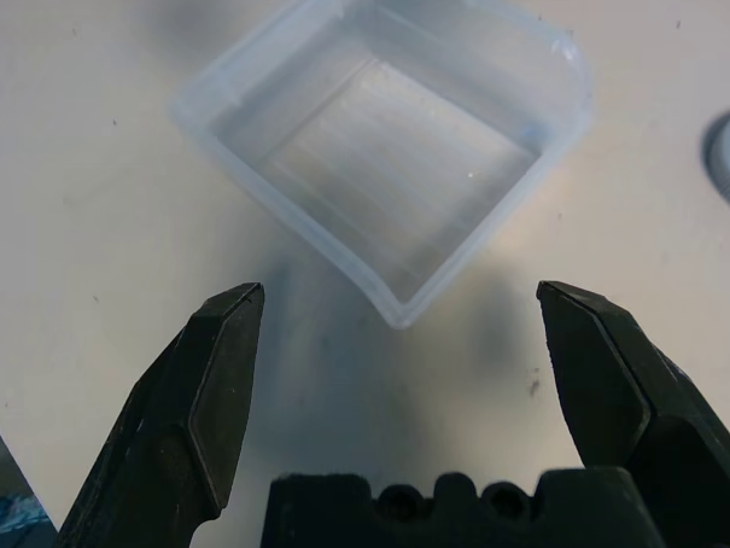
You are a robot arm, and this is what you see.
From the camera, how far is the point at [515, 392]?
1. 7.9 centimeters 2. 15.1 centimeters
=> 2. 15.1 centimeters
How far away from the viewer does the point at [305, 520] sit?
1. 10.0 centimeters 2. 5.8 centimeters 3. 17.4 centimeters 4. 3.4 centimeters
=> 2. 5.8 centimeters
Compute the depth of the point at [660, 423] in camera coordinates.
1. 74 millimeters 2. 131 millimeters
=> 1. 74 millimeters
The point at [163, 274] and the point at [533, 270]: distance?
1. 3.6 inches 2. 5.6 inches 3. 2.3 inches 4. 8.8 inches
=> 2. 5.6 inches
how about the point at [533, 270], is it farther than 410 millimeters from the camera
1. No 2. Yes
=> 1. No
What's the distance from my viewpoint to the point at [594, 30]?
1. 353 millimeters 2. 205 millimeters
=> 2. 205 millimeters
